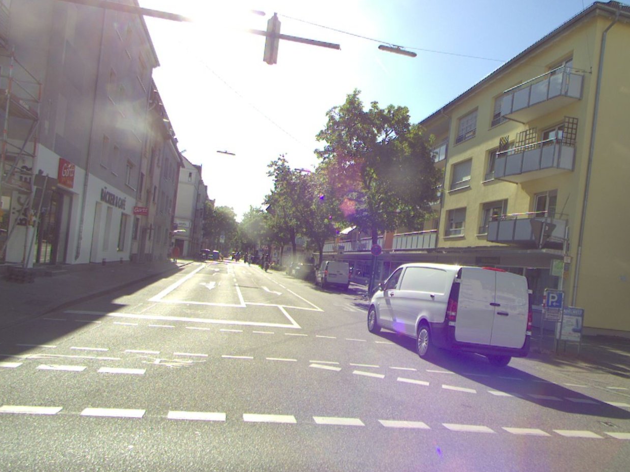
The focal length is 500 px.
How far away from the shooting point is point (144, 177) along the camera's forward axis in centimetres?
3478

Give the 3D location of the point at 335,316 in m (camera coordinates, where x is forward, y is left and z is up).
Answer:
(16.67, -0.69, -2.61)

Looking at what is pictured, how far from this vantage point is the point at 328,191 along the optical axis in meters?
28.6

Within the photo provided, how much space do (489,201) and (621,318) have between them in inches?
344

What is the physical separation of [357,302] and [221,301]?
31.4 ft

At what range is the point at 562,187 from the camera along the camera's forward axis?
19784 mm

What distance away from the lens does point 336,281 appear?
33845 mm

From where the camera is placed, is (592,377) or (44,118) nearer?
(592,377)

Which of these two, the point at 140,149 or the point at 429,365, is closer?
the point at 429,365

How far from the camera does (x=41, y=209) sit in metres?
14.8

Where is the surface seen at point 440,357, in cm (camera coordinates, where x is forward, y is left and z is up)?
(921, -238, -221)

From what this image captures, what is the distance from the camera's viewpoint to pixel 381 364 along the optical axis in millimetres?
8598

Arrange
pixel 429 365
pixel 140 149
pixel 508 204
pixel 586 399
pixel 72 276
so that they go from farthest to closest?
1. pixel 140 149
2. pixel 508 204
3. pixel 72 276
4. pixel 429 365
5. pixel 586 399

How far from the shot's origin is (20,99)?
15.5 metres

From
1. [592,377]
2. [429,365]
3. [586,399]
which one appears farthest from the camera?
[592,377]

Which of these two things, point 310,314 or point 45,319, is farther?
point 310,314

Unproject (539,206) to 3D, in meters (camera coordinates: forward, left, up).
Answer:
(22.99, -10.56, 1.34)

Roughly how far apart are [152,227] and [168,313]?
27.5m

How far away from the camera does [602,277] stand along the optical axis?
18840 mm

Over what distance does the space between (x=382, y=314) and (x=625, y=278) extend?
41.3ft

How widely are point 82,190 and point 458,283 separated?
16456 mm

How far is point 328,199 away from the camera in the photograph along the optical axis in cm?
2935

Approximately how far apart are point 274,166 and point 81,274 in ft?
127
